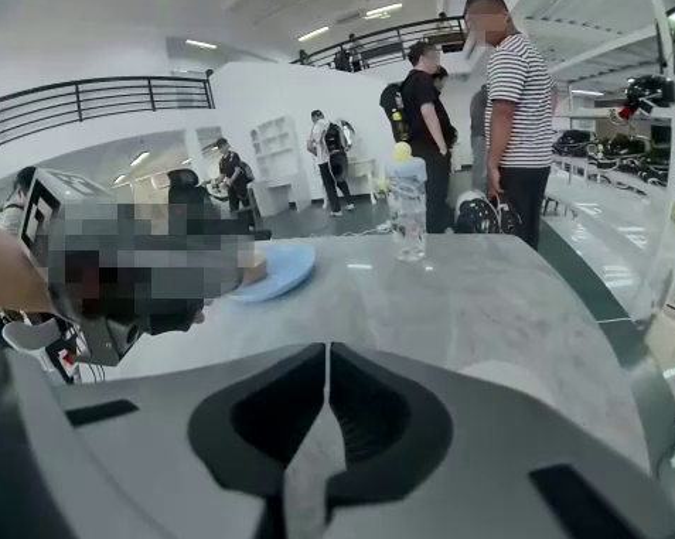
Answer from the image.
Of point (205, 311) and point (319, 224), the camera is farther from point (319, 224).
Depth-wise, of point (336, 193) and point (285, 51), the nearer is point (336, 193).
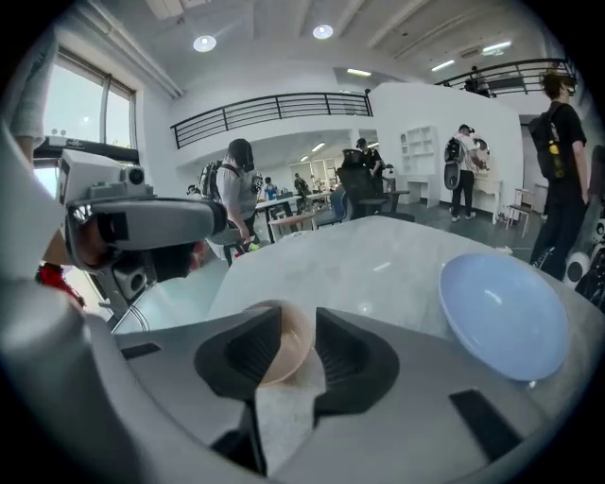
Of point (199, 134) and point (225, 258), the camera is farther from point (199, 134).
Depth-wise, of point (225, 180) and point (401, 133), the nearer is point (225, 180).
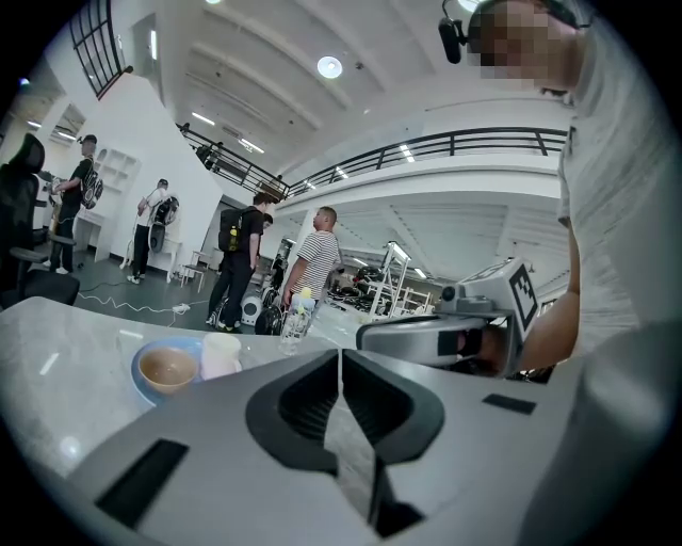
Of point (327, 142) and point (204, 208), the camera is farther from point (327, 142).
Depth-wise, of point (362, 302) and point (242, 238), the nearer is point (242, 238).
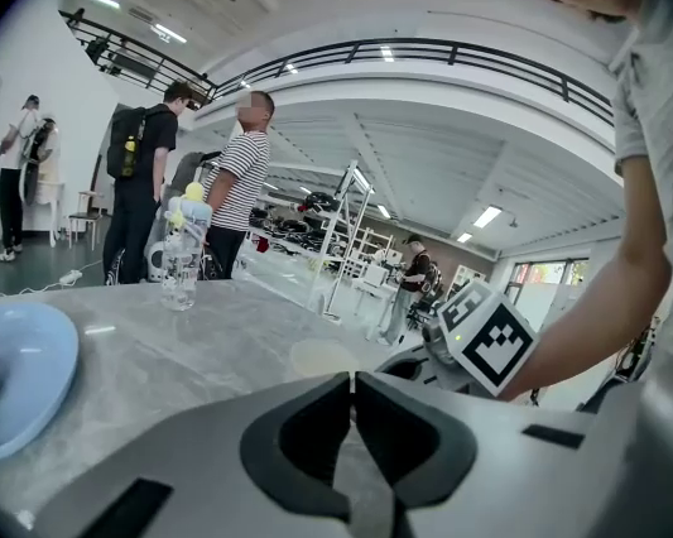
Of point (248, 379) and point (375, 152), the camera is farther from point (375, 152).
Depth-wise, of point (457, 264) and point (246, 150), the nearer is point (246, 150).
